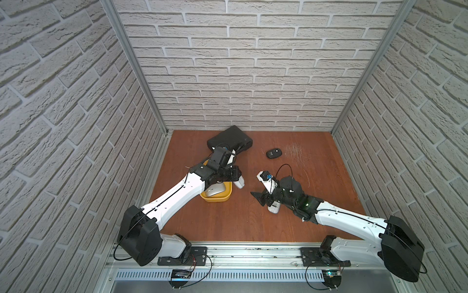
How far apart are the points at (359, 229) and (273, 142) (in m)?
0.750
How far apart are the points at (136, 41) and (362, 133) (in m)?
1.241
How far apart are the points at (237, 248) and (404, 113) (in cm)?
90.3
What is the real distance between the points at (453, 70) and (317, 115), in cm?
63.3
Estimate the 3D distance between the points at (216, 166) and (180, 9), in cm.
66.6
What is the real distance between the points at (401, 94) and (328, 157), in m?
0.478
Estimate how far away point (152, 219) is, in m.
0.424
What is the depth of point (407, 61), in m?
0.712
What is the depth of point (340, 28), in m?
0.783
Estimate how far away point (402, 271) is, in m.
0.422
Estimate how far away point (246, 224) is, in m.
0.844
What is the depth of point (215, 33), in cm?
80.0
